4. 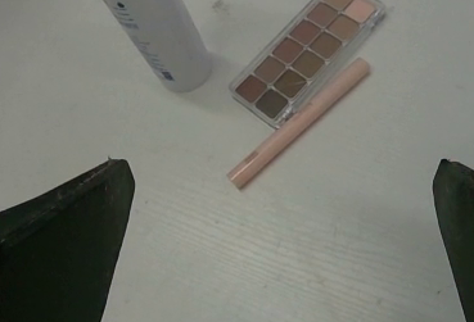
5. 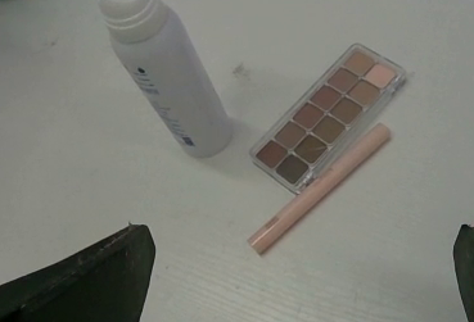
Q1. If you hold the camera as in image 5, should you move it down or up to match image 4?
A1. down

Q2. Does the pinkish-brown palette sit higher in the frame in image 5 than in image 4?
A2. no

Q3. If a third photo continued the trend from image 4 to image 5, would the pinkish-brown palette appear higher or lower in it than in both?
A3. lower

